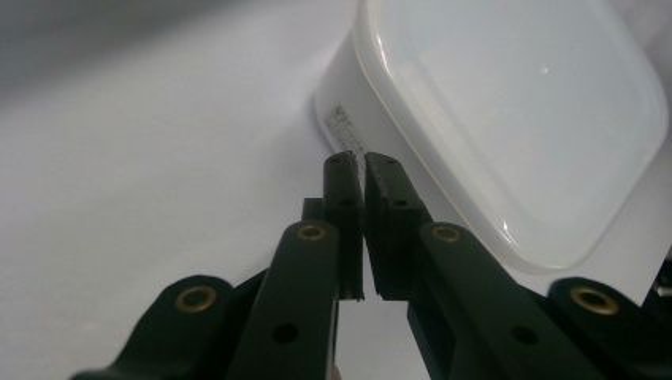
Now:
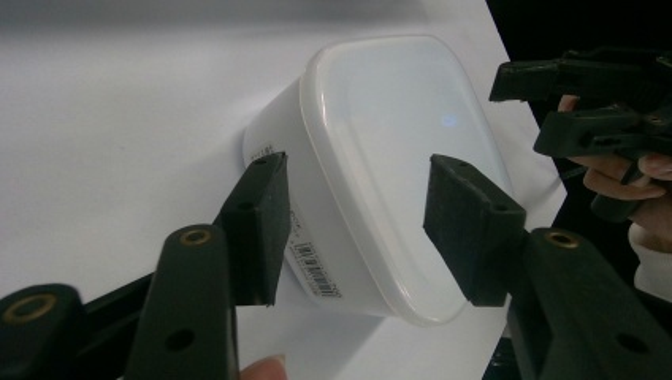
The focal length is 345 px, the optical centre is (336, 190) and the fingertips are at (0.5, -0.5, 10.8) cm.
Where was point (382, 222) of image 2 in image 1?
[473, 167]
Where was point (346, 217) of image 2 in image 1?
[431, 168]
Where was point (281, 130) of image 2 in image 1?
[345, 87]
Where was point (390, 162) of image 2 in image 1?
[475, 94]
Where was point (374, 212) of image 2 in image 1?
[462, 158]
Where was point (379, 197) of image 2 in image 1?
[466, 139]
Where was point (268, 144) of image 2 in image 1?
[337, 105]
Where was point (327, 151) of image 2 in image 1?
[395, 99]
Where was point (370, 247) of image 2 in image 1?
[462, 197]
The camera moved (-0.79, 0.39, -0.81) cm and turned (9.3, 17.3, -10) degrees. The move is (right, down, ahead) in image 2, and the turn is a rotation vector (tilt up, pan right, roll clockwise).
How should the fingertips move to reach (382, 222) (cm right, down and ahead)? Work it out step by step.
Match in image 1: (473, 167)
Lens distortion: small
Without the rotation = (473, 167) rotated by (-9.3, -17.3, 10) degrees = (360, 237)
Shift in x = 360 - 382 = -22 px
Pixels from centre = 360 - 336 = 24 px
Depth = (focal length * move right - pixels from centre * move ahead) / shift = (345 * (-0.79) - 24 * (-0.81)) / (-22) = (-272.55 - (-19.44)) / (-22) = -253.11 / (-22) = 11.5 cm
Right of the camera = (x - centre x) * depth / focal length = (382 - 336) * 11.5 / 345 = 1.5 cm
Down from the camera = (y - centre y) * depth / focal length = (222 - 190) * 11.5 / 345 = 1.1 cm
From the fingertips = (right, down, depth) - fingertips = (1.5, 1.1, 11.5) - (0.5, -0.5, 10.8) = (1.0, 1.6, 0.7) cm
Would closing now pinch that exact spot? maybe
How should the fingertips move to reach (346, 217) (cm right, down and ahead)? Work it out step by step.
Match in image 1: (431, 168)
Lens distortion: small
Without the rotation = (431, 168) rotated by (-9.3, -17.3, 10) degrees = (322, 231)
Shift in x = 322 - 346 = -24 px
Pixels from centre = 322 - 336 = -14 px
Depth = (focal length * move right - pixels from centre * move ahead) / shift = (345 * (-0.79) - (-14) * (-0.81)) / (-24) = (-272.55 - 11.34) / (-24) = -283.89 / (-24) = 11.8 cm
Right of the camera = (x - centre x) * depth / focal length = (346 - 336) * 11.8 / 345 = 0.3 cm
Down from the camera = (y - centre y) * depth / focal length = (217 - 190) * 11.8 / 345 = 0.9 cm
From the fingertips = (right, down, depth) - fingertips = (0.3, 0.9, 11.8) - (0.5, -0.5, 10.8) = (-0.2, 1.4, 1.0) cm
Would closing now pinch that exact spot? maybe
